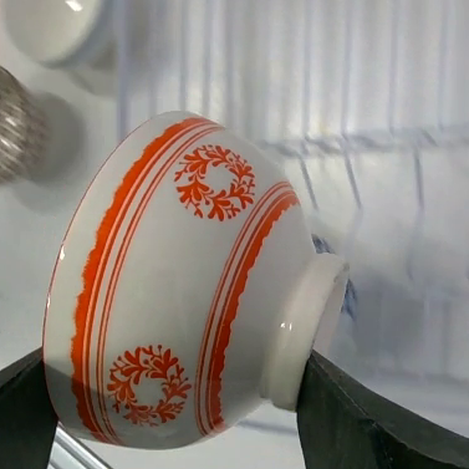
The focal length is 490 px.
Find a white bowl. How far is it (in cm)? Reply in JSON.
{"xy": [56, 31], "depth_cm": 45.1}
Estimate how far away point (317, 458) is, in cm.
11.8
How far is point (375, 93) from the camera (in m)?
0.351
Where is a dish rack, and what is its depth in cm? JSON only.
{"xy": [422, 125], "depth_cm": 33.8}
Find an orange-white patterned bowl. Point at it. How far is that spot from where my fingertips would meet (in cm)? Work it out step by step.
Where the fingertips would meet: at (177, 356), depth ≈ 14.9 cm
Orange-white patterned bowl: at (192, 299), depth ≈ 11.7 cm
Ahead = object depth − fingertip depth = 11.7 − 14.9 = -3.2 cm
Right of the fingertips ≈ 0.5 cm
Down from the fingertips ≈ -1.8 cm
Total distance = √(ahead² + right² + down²) = √((-3.2)² + 0.5² + (-1.8)²) = 3.7 cm
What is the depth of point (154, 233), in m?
0.117
